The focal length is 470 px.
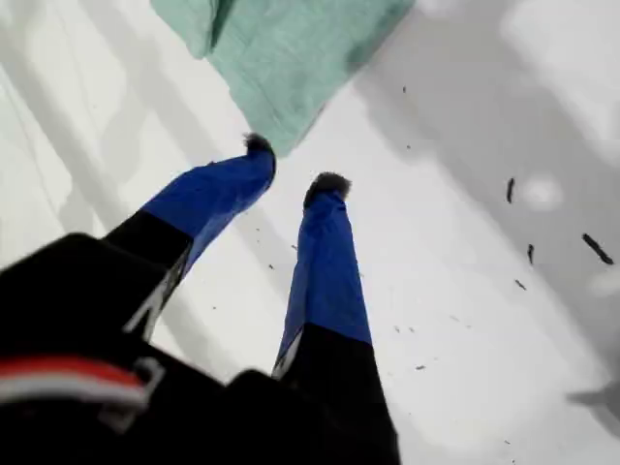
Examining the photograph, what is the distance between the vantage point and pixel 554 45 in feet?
0.60

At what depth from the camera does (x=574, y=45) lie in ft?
0.59

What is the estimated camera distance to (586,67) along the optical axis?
0.18 metres

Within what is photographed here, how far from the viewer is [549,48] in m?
0.18

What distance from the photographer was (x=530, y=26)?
187 millimetres

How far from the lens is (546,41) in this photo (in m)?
0.18

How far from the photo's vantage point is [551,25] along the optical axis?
182 millimetres
